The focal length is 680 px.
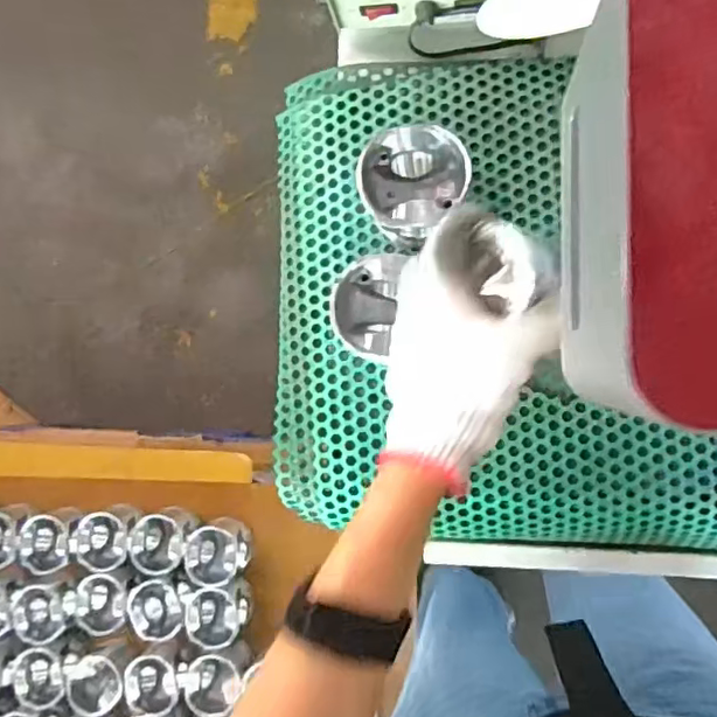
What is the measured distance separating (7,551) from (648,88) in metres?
1.082

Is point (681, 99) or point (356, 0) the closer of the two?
point (681, 99)

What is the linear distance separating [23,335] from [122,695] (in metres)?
0.793

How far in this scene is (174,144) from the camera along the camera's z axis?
136.8cm

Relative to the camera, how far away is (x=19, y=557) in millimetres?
993

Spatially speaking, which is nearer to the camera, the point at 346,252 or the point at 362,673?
the point at 362,673

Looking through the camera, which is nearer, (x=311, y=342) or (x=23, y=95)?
(x=311, y=342)

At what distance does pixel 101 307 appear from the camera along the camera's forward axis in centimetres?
141.5

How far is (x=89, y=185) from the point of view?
1374 mm

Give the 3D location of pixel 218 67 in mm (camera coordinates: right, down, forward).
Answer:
(-287, -607, 1376)

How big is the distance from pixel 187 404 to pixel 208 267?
0.277 metres

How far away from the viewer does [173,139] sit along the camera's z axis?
4.478ft

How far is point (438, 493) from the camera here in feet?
1.142

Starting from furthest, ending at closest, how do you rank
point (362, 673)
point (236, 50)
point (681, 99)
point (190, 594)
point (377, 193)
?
point (236, 50) → point (190, 594) → point (377, 193) → point (362, 673) → point (681, 99)

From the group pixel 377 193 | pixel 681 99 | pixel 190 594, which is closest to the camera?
pixel 681 99

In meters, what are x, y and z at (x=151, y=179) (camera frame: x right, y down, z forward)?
(-0.415, -0.366, 1.361)

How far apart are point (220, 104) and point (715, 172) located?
1403 millimetres

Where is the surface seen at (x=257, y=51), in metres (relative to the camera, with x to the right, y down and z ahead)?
(-0.213, -0.656, 1.408)

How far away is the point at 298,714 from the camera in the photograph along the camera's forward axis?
33.1 centimetres

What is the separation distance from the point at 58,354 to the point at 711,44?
148.6cm

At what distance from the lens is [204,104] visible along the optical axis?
1389mm

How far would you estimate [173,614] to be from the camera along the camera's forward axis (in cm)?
97.5

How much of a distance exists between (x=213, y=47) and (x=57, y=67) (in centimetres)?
32.1
